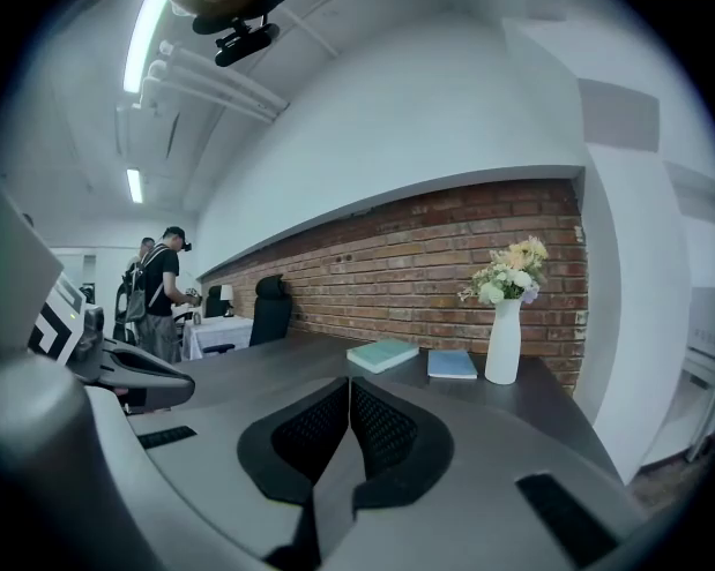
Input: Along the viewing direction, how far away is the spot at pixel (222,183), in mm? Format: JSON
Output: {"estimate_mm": 2053}
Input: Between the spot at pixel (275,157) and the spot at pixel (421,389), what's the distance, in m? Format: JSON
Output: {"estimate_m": 1.767}
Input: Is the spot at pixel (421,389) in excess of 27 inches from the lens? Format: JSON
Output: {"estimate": false}
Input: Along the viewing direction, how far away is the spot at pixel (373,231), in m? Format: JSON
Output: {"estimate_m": 0.860}
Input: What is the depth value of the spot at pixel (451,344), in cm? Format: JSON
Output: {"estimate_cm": 65.5}
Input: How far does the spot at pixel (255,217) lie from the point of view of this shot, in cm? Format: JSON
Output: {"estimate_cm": 131.4}
